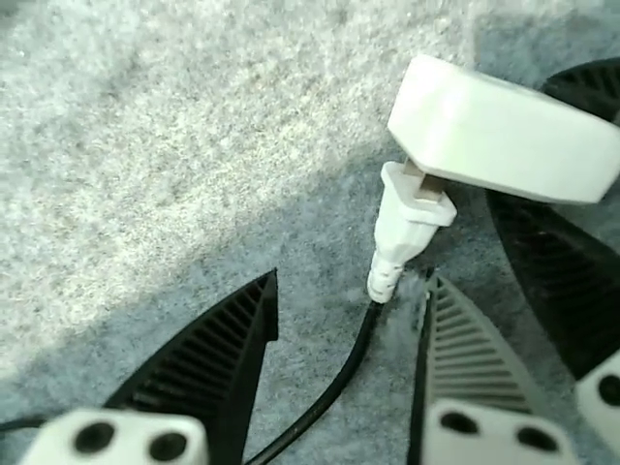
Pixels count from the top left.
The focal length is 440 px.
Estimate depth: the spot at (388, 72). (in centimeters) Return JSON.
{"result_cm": 11.9}

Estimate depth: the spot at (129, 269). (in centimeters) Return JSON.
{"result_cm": 14.9}

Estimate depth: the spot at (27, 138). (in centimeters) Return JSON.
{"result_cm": 12.8}

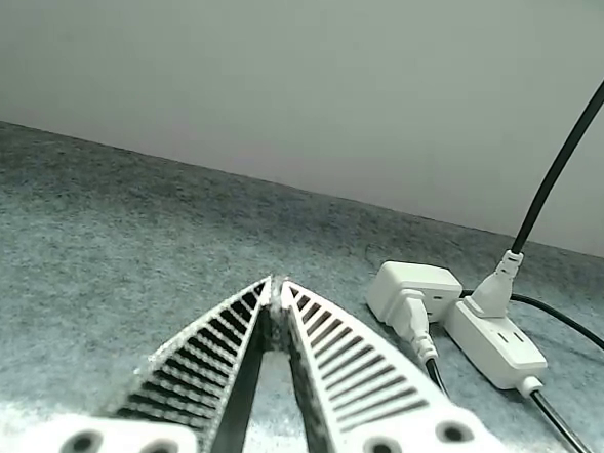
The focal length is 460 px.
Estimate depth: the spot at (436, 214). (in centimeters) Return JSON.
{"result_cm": 41.7}

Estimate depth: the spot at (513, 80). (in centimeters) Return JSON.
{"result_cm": 36.7}

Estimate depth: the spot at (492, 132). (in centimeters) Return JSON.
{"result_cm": 38.7}

